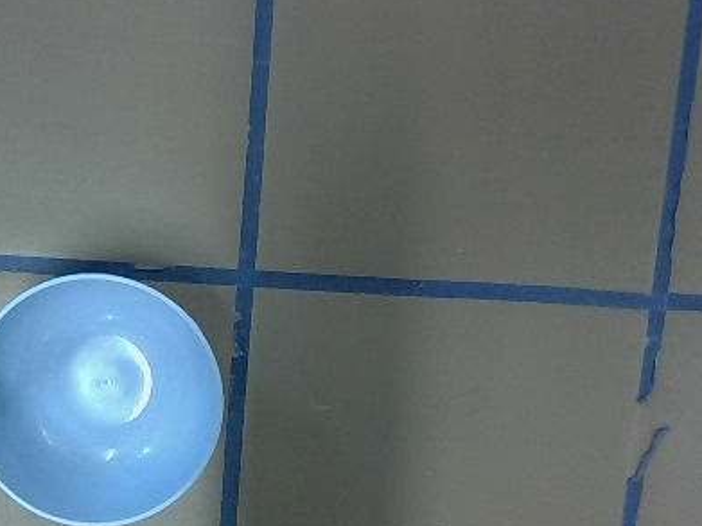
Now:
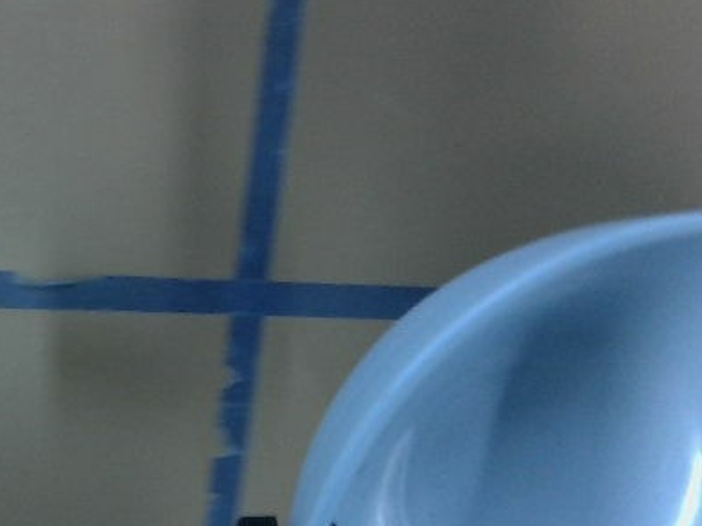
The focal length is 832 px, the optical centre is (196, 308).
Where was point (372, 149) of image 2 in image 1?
[336, 204]
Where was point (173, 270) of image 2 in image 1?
[234, 263]
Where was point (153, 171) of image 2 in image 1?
[224, 215]
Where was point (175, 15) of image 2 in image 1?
[235, 142]
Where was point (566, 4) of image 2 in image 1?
[441, 129]
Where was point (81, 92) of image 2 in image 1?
[191, 179]
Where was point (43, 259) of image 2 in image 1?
[172, 257]
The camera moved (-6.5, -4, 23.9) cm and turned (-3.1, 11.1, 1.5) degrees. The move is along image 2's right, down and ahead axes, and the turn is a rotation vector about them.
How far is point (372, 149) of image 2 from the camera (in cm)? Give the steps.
In image 1: (336, 204)
Lens distortion: small
Corrected for the turn = (336, 204) rotated by (3.1, -11.1, -1.5) degrees = (171, 158)
Disparity in x = 171 - 372 = -201 px
Pixels from centre = 171 - 196 = -25 px
Depth = (focal length * move right - pixels from centre * move ahead) / disparity = (832 * (-6.5) - (-25) * 23.9) / (-201) = (-5408 - (-597.5)) / (-201) = -4810.5 / (-201) = 23.9 cm
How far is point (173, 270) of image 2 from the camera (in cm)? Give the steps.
In image 1: (234, 263)
Lens distortion: small
Corrected for the turn = (234, 263) rotated by (3.1, -11.1, -1.5) degrees = (70, 218)
Disparity in x = 70 - 173 = -103 px
Pixels from centre = 70 - 196 = -126 px
Depth = (focal length * move right - pixels from centre * move ahead) / disparity = (832 * (-6.5) - (-126) * 23.9) / (-103) = (-5408 - (-3011.4)) / (-103) = -2396.6 / (-103) = 23.3 cm
